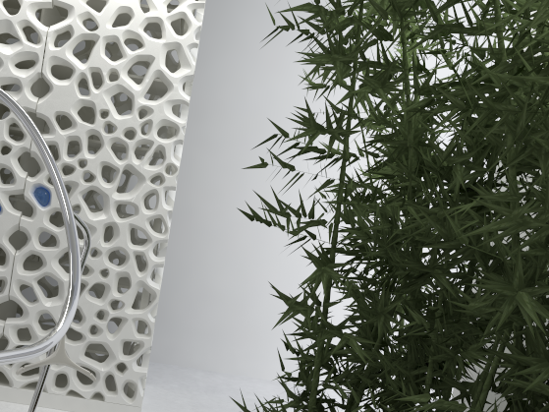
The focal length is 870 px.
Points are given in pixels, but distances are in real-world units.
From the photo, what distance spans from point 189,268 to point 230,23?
2298 millimetres

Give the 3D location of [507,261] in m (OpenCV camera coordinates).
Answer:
(0.63, 0.15, 2.43)

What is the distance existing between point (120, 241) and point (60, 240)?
40 centimetres

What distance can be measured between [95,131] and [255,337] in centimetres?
312

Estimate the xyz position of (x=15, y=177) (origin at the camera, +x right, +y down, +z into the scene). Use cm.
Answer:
(-173, -19, 571)

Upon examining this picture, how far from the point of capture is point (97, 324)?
575 cm

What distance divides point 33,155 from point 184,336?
2.91m

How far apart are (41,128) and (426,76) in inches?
145

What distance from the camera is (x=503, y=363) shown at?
2572mm

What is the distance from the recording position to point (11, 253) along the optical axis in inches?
224

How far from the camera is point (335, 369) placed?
332cm

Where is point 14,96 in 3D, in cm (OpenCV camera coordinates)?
(-173, -73, 571)

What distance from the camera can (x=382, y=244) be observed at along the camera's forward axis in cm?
317

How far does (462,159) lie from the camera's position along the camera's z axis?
2.74 metres

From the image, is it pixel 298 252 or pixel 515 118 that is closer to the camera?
pixel 515 118

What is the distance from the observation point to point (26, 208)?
6381 millimetres

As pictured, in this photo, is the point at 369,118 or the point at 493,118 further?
the point at 369,118

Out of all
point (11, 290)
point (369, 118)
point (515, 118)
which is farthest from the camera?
point (11, 290)

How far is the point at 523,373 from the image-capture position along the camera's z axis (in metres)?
2.16

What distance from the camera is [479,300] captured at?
2.33 metres

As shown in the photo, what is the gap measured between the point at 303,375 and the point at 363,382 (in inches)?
9.8

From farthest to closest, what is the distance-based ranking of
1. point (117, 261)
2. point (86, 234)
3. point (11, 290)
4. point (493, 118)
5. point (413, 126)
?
point (117, 261) > point (11, 290) > point (86, 234) > point (413, 126) > point (493, 118)

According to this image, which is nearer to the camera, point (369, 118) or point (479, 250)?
point (479, 250)
